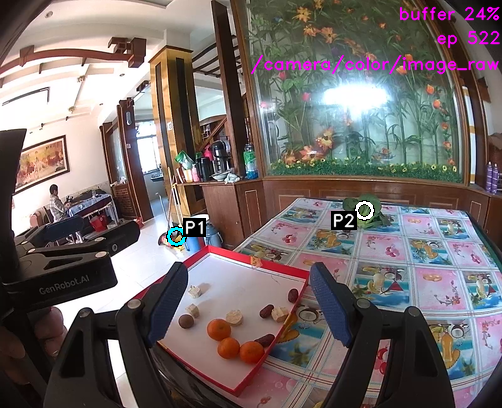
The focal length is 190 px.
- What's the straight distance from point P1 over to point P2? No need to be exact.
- ~2094 millimeters
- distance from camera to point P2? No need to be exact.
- ~474 millimeters
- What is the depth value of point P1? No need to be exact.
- ~2179 millimeters
